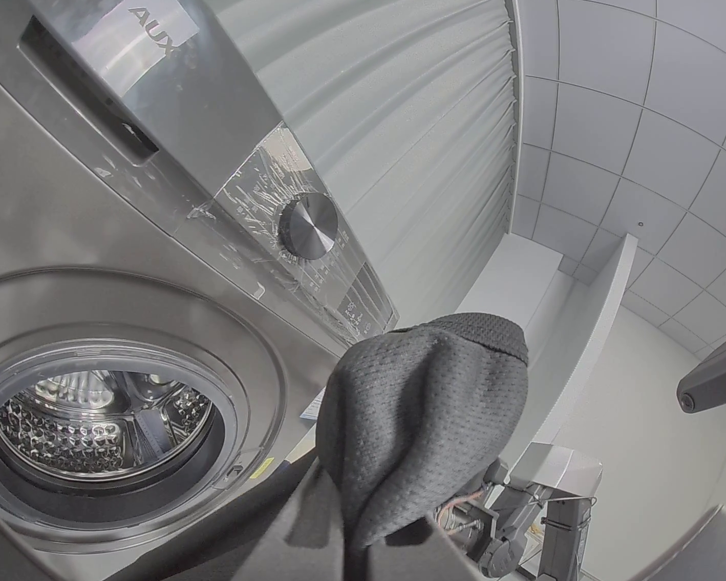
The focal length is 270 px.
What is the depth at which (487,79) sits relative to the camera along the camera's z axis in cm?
126.0

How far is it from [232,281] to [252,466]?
327 millimetres

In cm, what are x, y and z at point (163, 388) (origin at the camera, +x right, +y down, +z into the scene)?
(-46.0, 22.2, 49.2)

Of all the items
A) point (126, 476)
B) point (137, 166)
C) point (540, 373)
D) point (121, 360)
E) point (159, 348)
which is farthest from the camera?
point (540, 373)

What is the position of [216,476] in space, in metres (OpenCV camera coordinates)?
(-0.206, 0.264, 0.294)

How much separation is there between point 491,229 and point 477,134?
44.67 inches

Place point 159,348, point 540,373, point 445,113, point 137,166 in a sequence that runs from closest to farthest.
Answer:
point 137,166 < point 159,348 < point 445,113 < point 540,373

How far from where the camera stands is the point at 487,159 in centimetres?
167.8

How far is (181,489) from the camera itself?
0.903ft

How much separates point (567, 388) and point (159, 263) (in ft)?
6.825

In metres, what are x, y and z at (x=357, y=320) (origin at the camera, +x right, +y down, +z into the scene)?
(-0.007, 0.040, 0.356)

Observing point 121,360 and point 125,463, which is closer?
point 121,360

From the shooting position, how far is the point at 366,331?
38.4 cm

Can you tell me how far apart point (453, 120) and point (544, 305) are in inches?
87.83

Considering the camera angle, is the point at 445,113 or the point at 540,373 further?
the point at 540,373

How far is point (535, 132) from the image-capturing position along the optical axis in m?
1.765

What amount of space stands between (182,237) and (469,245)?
2207 millimetres

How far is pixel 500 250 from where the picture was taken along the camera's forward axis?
281.2 centimetres

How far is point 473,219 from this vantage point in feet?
6.307

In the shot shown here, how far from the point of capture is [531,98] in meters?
1.553

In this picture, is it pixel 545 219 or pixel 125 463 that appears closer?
pixel 125 463

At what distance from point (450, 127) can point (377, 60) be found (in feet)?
1.975

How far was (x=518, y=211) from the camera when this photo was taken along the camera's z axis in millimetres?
2581
